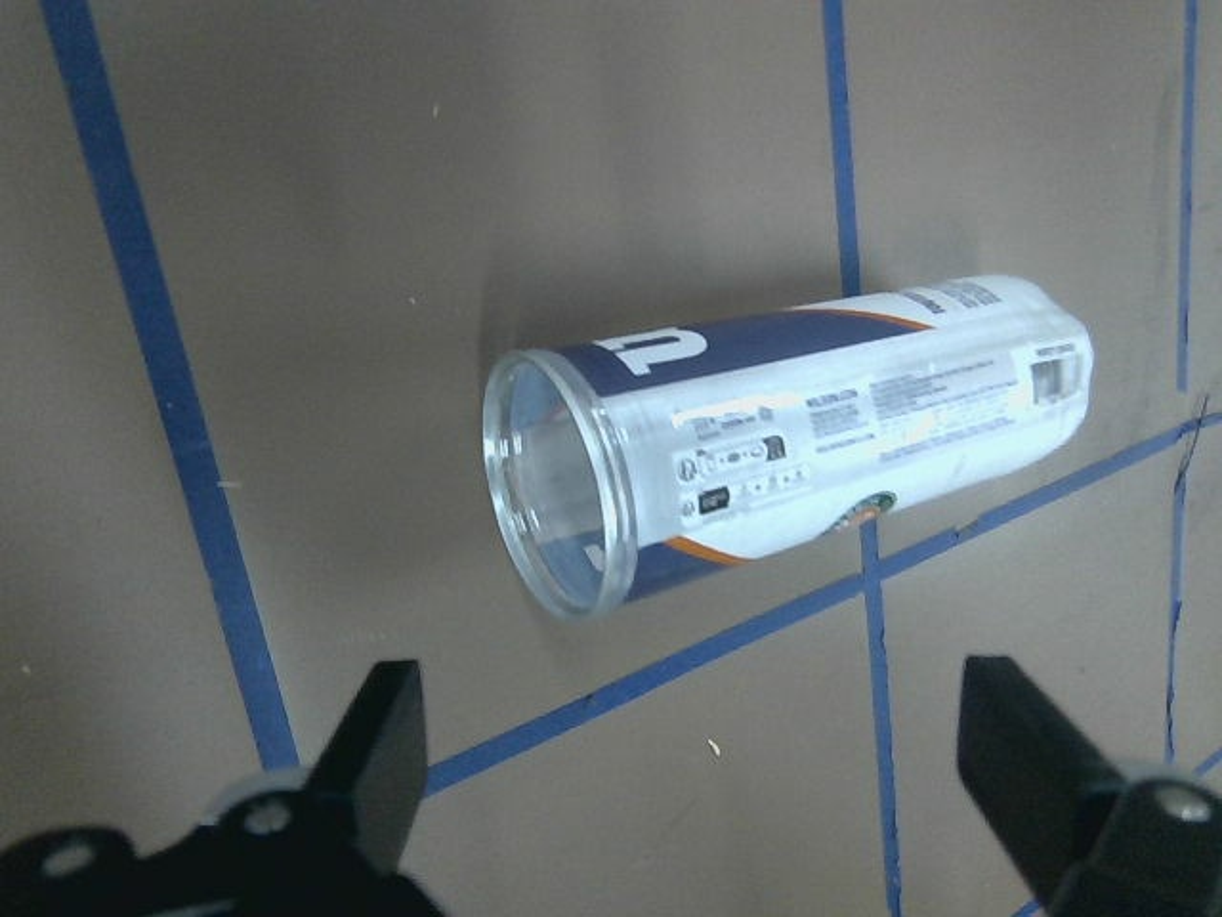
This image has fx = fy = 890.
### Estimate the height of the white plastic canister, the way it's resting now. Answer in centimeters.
7.4 cm

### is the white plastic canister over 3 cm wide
Yes

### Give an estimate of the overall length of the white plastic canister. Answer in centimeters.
21.1 cm

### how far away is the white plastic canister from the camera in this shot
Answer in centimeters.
21.9 cm

